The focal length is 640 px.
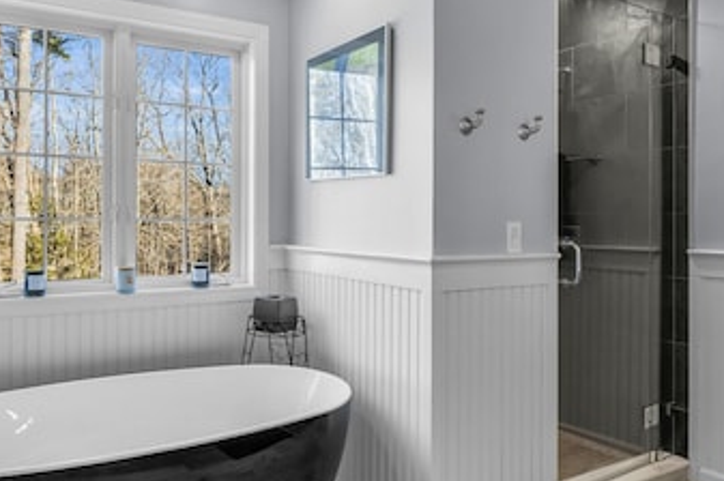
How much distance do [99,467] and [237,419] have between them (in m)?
1.02

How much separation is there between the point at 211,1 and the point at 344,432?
6.64 feet

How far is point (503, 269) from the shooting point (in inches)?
95.2

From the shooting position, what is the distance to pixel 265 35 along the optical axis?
3041 mm

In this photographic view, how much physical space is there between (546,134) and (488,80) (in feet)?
1.15

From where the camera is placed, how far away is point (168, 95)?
2.94m

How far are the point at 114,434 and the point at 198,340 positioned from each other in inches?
23.4

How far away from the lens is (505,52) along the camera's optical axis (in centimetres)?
242

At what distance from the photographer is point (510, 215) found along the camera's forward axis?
2.45m

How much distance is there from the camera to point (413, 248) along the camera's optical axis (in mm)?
2329

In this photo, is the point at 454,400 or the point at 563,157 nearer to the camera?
the point at 454,400

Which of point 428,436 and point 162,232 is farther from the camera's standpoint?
point 162,232

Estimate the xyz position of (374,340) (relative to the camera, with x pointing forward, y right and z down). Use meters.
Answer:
(2.54, 0.04, 0.40)

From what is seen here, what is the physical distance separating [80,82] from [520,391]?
2.26 metres

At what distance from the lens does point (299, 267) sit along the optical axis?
305 centimetres

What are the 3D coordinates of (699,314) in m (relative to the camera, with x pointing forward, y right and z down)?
(3.12, 1.55, 0.35)

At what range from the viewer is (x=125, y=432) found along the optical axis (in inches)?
95.9

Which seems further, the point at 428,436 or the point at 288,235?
the point at 288,235

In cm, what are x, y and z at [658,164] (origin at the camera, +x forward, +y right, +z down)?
(321, 141, -36)

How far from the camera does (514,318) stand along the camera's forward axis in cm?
246

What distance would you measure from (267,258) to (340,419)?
1157mm
